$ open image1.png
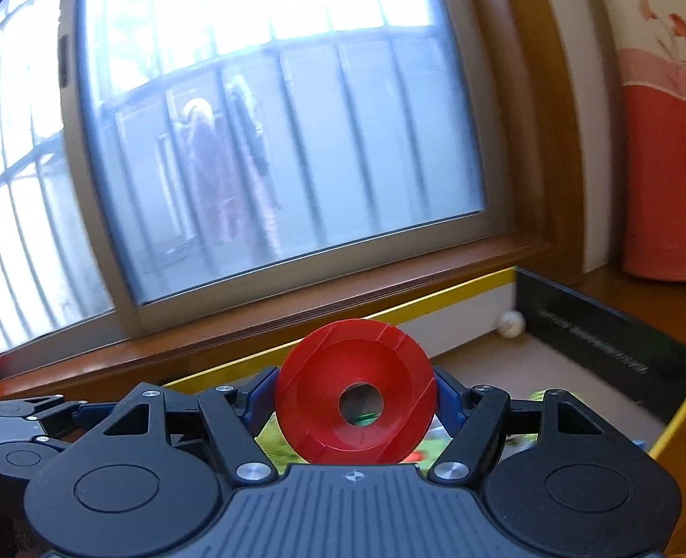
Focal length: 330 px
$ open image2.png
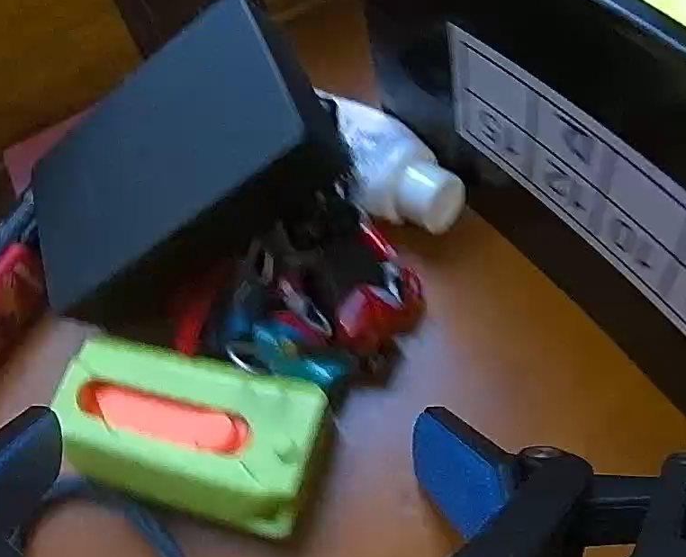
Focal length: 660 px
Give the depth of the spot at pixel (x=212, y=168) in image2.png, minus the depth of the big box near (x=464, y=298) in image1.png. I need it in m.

-0.268 m.

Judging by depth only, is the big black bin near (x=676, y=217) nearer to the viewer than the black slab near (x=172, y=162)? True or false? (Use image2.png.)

True.

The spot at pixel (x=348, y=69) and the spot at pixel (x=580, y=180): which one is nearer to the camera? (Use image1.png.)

The spot at pixel (x=580, y=180).

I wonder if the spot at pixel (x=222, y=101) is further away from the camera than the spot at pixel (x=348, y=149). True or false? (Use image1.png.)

False.

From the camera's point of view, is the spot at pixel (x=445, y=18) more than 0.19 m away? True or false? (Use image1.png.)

True.

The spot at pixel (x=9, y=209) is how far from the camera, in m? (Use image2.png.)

0.208 m.

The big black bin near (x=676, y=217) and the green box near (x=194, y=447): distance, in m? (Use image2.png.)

0.116 m.

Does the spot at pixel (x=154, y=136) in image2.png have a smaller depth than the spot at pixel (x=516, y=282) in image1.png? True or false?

True.

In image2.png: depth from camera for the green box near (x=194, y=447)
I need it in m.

0.149 m.

